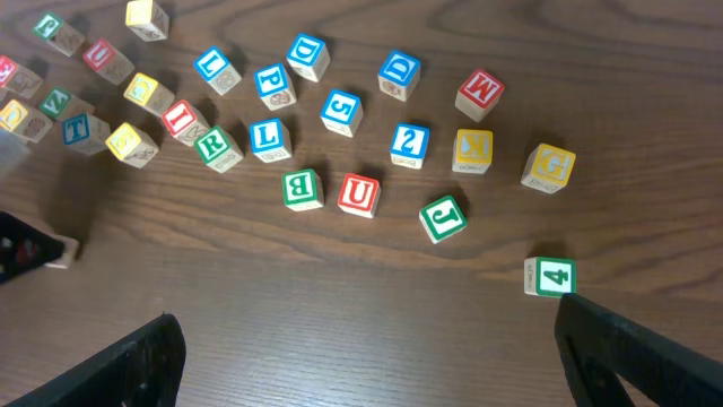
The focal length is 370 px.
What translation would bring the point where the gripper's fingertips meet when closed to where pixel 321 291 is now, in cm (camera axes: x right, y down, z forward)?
(-3.4, 4.8, 24.5)

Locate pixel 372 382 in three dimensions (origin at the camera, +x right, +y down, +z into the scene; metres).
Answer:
(0.012, 0.158, 0.318)

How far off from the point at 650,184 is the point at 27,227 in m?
0.542

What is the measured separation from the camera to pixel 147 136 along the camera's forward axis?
1.273ft

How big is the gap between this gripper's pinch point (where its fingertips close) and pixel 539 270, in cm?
24.4

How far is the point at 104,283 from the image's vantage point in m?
0.371

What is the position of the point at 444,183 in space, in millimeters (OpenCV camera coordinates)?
(81, -17, 346)

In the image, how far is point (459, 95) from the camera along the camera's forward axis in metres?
0.336

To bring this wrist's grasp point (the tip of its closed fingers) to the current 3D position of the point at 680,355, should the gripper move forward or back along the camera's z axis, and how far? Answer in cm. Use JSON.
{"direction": "back", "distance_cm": 3.2}

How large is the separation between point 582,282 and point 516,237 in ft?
0.210

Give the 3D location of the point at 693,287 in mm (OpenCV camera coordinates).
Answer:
(277, 71, 301)

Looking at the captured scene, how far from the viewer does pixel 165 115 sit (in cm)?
36.5

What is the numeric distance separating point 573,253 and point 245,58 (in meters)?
0.382

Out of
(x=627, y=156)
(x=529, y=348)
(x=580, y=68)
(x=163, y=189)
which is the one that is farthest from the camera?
(x=163, y=189)

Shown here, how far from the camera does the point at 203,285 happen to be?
1.168ft

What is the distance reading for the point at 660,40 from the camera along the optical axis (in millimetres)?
348

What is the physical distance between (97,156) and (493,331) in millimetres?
444

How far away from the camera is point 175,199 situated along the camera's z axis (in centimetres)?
37.9

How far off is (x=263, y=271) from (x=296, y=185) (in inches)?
3.56

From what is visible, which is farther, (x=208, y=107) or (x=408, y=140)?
(x=208, y=107)

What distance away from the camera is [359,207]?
320 mm

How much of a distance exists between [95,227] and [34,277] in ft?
0.268

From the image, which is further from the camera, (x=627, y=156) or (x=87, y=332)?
(x=87, y=332)

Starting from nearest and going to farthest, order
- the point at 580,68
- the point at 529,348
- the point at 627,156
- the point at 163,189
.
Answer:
1. the point at 529,348
2. the point at 627,156
3. the point at 580,68
4. the point at 163,189

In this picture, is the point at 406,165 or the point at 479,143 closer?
the point at 479,143

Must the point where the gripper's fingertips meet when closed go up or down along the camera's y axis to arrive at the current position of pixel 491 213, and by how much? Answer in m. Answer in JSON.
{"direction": "up", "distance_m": 0.024}

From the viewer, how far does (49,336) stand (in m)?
0.367
